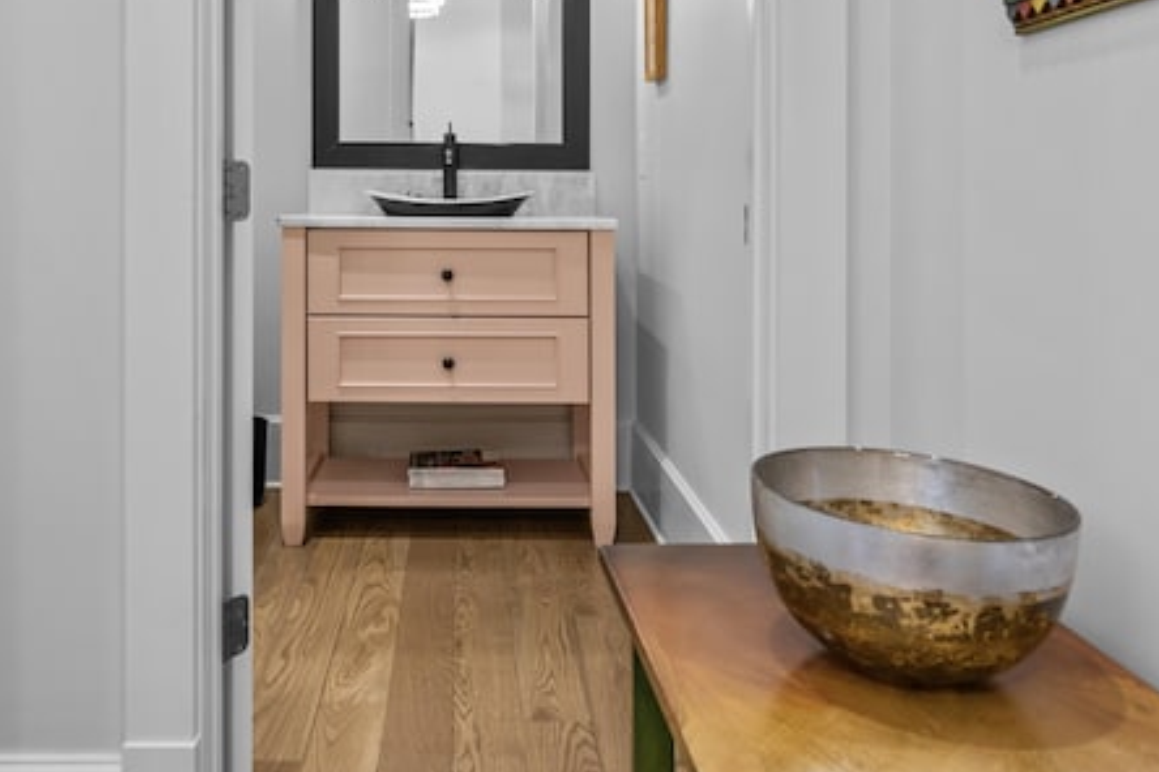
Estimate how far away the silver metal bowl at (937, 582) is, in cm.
74.9
